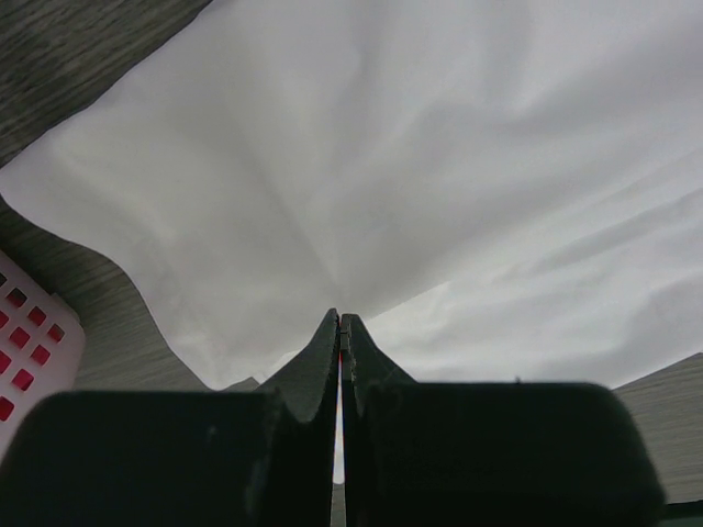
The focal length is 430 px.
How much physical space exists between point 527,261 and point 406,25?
97mm

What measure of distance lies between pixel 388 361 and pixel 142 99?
0.387ft

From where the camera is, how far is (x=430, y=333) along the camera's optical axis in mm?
192

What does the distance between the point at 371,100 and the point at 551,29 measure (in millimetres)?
55

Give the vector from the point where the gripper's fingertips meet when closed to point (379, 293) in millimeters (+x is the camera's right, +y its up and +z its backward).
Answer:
(15, 6, -34)

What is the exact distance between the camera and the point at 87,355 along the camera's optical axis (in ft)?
0.728

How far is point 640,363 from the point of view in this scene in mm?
179

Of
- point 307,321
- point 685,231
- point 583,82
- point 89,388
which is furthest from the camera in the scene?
point 89,388

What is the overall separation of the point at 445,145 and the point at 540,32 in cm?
4.2

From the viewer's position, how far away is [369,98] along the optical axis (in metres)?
0.138

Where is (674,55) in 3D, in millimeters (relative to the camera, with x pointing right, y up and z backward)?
(94, 61, -124)

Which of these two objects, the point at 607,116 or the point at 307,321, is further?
the point at 307,321

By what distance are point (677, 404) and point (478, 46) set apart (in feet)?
0.669

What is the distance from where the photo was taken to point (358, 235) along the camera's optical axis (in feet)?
0.551

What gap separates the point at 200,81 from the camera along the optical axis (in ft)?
0.453

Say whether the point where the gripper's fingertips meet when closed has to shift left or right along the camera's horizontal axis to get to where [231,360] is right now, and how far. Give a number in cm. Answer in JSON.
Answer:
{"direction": "left", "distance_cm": 4.9}

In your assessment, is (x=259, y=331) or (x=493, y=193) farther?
(x=259, y=331)

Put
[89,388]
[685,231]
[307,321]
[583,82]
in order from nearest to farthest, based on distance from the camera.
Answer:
[583,82], [685,231], [307,321], [89,388]

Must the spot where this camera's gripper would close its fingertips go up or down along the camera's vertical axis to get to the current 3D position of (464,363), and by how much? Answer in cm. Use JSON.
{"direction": "down", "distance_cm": 2.7}

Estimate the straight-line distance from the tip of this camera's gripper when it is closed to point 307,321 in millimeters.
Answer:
50

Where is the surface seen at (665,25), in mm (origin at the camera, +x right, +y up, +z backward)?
(88, 68, -120)

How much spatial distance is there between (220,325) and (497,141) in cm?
13.6

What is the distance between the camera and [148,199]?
165 mm

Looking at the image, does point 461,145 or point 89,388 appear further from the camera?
point 89,388

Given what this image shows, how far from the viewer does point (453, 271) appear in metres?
0.174

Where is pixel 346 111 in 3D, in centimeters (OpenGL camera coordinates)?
(-0.2, 5.1, -14.1)

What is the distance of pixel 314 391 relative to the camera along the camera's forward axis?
0.080 metres
